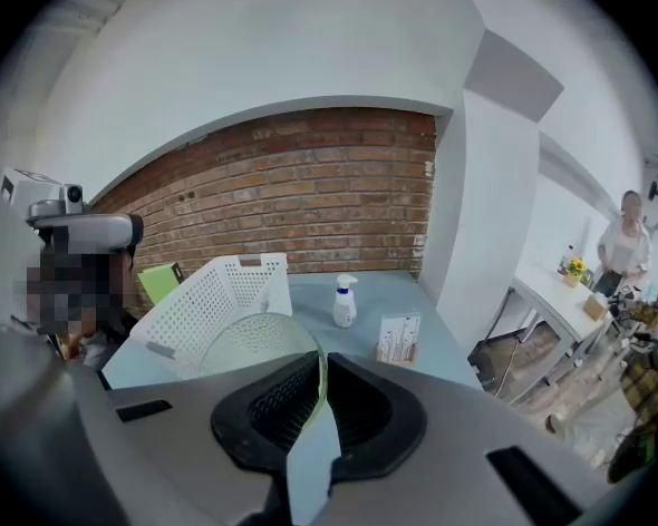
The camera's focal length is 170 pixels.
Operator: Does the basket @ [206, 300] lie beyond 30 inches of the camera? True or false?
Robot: false
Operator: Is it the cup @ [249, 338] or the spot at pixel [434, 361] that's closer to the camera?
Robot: the cup @ [249, 338]
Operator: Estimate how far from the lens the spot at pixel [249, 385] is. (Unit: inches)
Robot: ~2.4 inches
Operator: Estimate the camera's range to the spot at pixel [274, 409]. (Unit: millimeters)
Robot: ~59 millimeters
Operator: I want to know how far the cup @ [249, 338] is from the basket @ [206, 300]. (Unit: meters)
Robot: ~0.418 meters
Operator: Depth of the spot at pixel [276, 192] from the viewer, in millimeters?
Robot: ~642 millimeters
